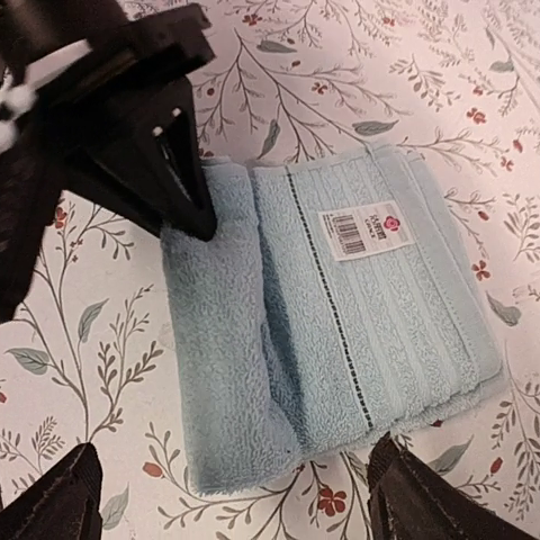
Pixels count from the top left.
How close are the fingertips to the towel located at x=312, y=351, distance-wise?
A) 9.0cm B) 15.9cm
A
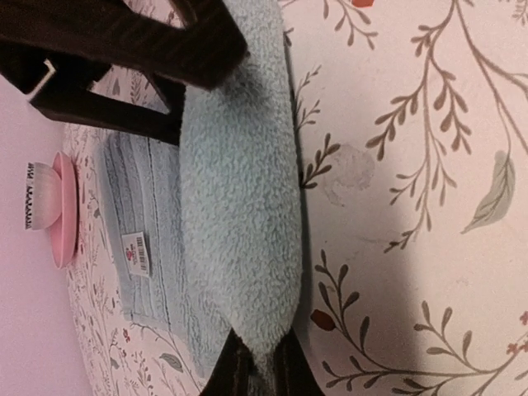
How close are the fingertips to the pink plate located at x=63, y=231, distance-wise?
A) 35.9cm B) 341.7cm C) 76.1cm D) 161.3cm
A
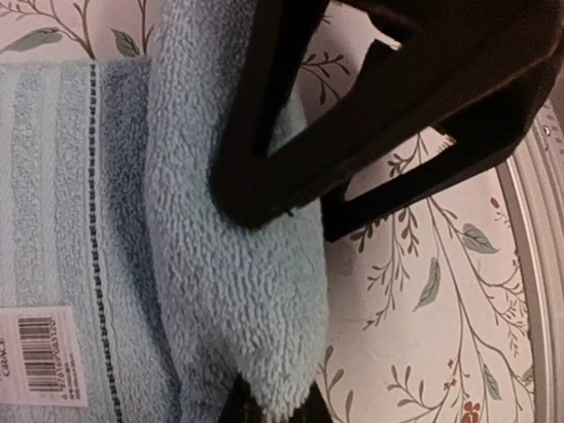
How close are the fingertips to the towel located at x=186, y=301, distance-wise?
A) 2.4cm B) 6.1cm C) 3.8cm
C
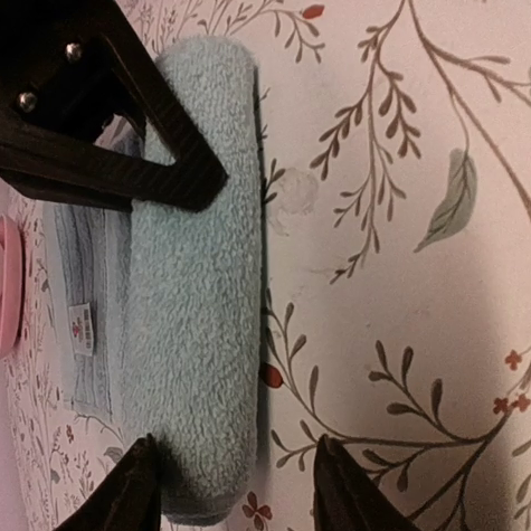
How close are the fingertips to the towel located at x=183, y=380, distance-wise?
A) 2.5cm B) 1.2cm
A
